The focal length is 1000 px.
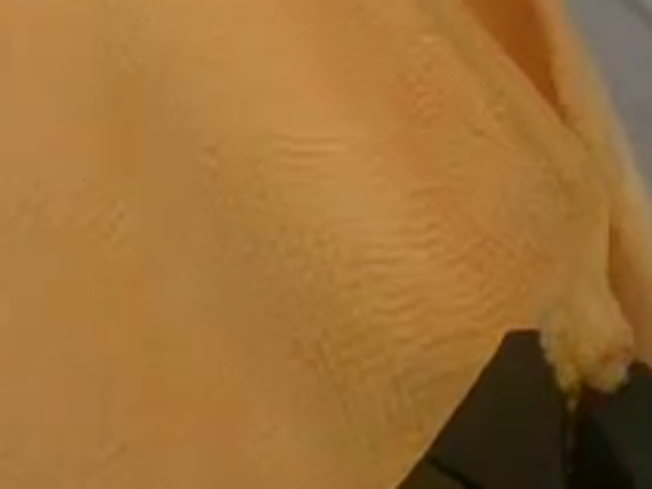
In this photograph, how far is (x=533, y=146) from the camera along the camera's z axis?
139 mm

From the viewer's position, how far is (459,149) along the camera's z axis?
0.14m

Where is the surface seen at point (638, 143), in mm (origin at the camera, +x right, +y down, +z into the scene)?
(47, -15, 144)

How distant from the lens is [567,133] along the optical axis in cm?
14.0

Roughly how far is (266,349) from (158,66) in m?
0.04

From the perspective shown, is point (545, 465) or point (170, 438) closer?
point (545, 465)

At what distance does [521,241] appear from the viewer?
0.14 meters

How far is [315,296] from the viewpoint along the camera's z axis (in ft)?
0.46

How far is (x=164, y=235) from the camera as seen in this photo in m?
0.14

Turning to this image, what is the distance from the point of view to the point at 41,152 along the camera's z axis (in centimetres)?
15.1

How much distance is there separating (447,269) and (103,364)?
0.05 metres

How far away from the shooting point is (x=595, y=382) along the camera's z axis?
0.09 meters

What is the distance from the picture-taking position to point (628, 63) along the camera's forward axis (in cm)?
14.7

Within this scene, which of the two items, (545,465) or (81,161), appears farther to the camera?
(81,161)

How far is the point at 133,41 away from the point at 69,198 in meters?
0.03

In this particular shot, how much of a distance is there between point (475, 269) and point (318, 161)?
27mm

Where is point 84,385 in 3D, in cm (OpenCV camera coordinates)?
(-3.3, 1.9, 14.3)

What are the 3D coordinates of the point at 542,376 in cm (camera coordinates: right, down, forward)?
(2.0, 1.2, 8.9)
